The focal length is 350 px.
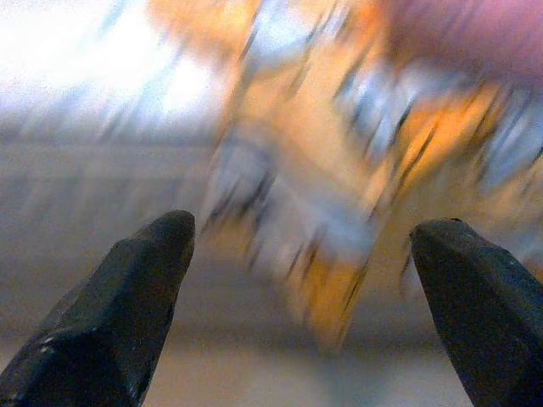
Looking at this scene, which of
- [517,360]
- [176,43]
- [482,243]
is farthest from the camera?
[176,43]

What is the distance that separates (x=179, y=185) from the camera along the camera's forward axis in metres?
0.387

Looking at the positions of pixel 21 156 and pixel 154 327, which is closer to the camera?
pixel 154 327

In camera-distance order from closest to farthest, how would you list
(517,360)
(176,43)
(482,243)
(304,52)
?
(517,360) → (482,243) → (304,52) → (176,43)

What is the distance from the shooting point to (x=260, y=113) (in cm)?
34.1

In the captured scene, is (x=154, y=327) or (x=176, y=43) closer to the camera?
(x=154, y=327)

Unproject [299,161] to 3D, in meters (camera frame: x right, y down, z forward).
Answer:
(0.025, -0.040, 0.338)

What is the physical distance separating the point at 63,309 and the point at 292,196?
307mm

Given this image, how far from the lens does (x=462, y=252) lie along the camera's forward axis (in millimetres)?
78

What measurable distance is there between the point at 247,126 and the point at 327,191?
0.339ft

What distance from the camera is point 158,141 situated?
0.367 metres

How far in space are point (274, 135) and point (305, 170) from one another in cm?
4.7

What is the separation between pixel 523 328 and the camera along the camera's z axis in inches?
2.32

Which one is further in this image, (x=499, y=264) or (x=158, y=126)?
(x=158, y=126)

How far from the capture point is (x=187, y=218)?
102 mm

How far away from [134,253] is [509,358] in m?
0.074

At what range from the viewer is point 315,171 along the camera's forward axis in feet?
1.103

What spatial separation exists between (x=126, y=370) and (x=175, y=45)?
416mm

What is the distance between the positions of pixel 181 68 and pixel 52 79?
0.447 ft

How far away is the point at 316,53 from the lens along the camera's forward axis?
328 millimetres

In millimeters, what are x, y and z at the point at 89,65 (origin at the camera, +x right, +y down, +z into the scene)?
(-204, -151, 379)

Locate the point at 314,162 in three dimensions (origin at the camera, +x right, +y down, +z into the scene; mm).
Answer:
(38, -39, 332)

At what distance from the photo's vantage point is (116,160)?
37.3 centimetres
